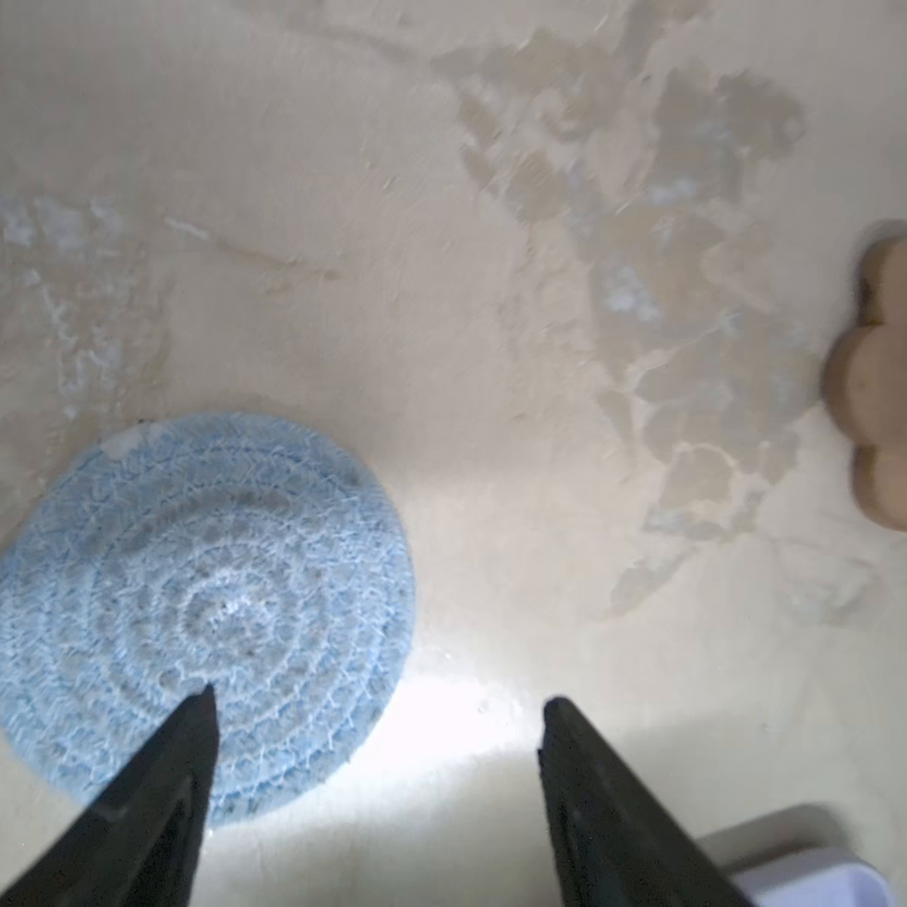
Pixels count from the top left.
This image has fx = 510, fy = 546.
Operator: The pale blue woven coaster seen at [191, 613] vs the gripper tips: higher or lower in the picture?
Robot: Higher
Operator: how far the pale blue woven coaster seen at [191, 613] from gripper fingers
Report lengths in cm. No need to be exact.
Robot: Approximately 6 centimeters
